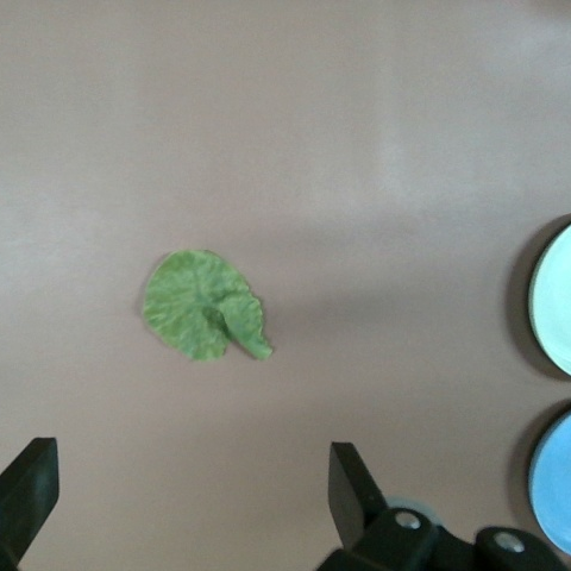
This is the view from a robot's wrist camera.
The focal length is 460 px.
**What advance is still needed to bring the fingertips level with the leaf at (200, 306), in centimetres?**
30.8

